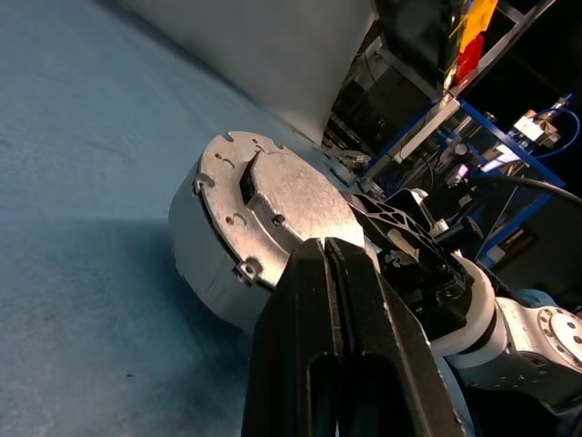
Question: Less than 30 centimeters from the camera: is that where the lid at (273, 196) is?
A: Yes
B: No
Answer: A: Yes

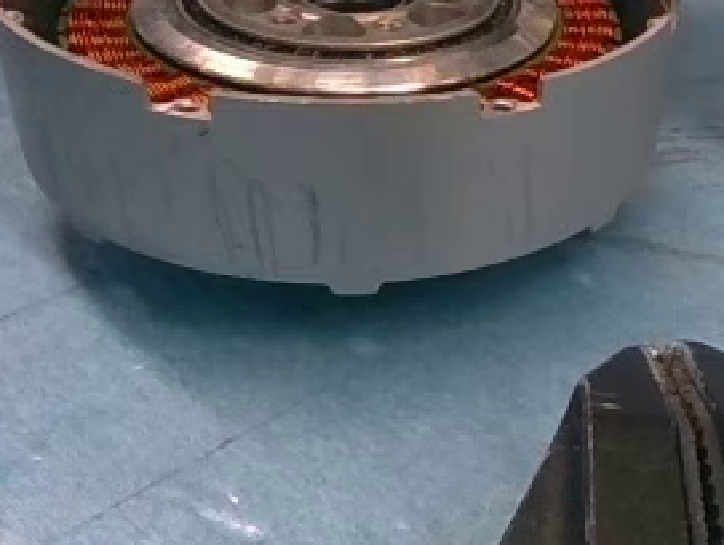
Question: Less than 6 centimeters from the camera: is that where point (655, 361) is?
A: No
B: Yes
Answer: A: No

